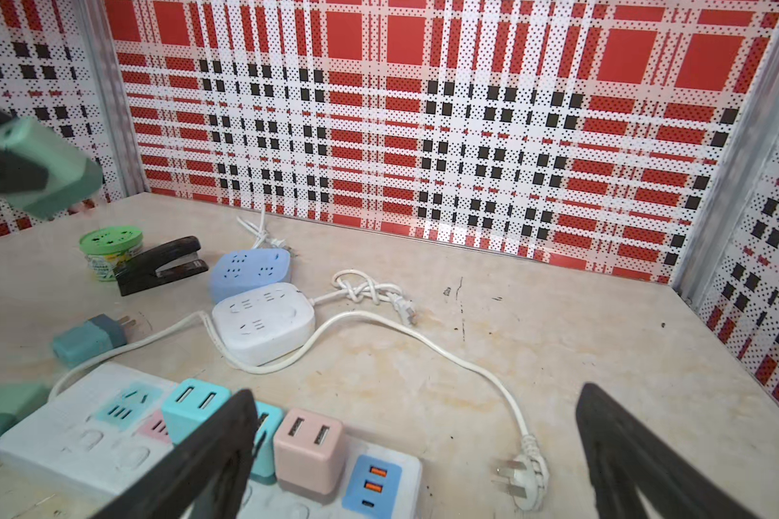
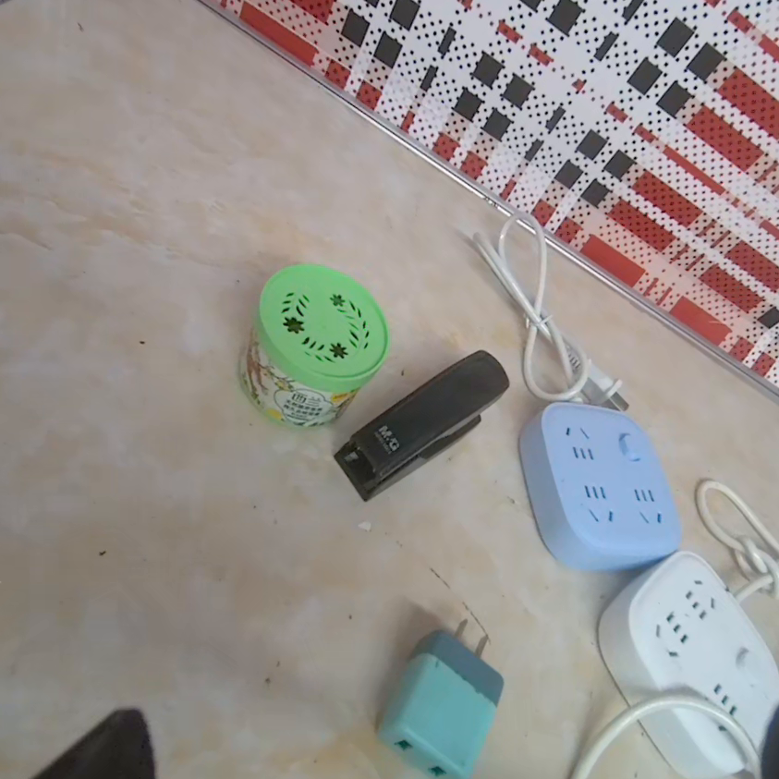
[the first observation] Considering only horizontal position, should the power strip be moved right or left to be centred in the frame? right
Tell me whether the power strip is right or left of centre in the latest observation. right
